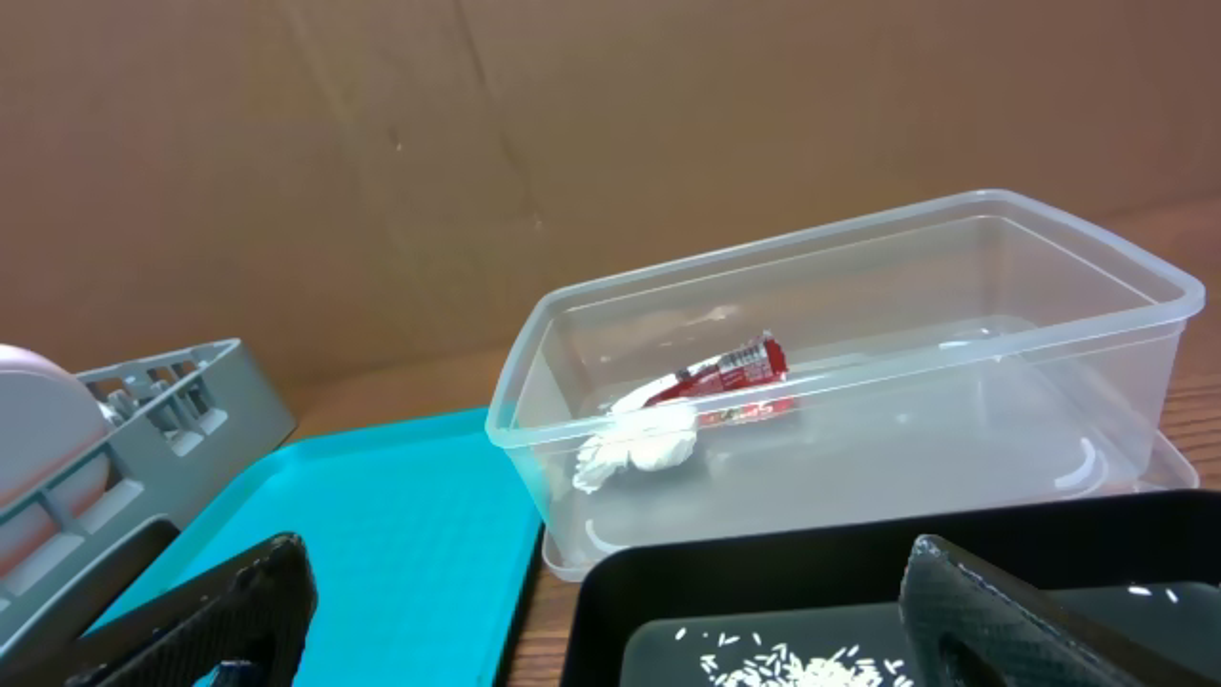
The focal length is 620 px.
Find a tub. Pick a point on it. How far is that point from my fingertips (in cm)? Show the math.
Where the fingertips would meet: at (604, 568), depth ≈ 9.5 cm
Tub: at (1069, 363), depth ≈ 25.6 cm
Forward = object depth - fingertip depth = 25.6 - 9.5 = 16.1 cm
Right of the fingertips ≈ 19.4 cm
Down from the fingertips ≈ -2.5 cm
Total distance = sqrt(forward^2 + right^2 + down^2) = sqrt(16.1^2 + 19.4^2 + (-2.5)^2) = 25.3 cm
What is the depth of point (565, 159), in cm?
57.2
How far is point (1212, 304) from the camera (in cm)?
39.3
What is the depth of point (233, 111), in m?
0.58
